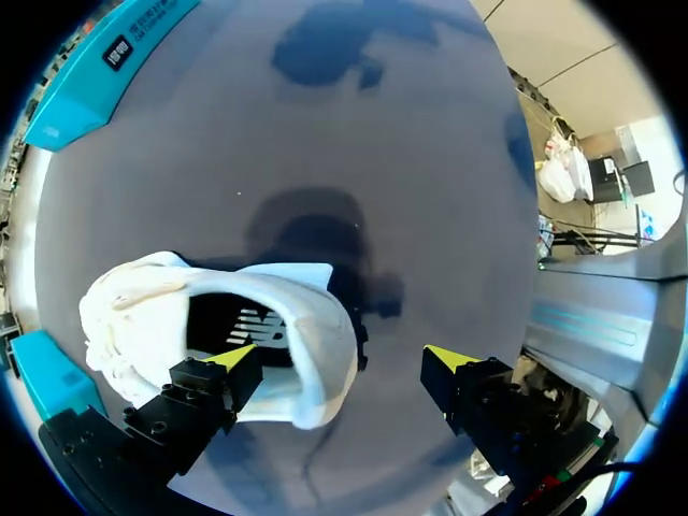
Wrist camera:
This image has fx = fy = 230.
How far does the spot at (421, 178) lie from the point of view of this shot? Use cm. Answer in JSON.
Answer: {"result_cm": 19.9}
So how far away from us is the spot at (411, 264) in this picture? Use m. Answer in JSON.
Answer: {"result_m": 0.200}
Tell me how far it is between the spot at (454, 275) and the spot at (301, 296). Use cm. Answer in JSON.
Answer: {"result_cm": 16.1}
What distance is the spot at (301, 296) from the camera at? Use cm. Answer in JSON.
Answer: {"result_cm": 11.4}
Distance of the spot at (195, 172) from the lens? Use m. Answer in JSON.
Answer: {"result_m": 0.173}
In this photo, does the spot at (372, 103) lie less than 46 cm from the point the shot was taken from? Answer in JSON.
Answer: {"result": true}
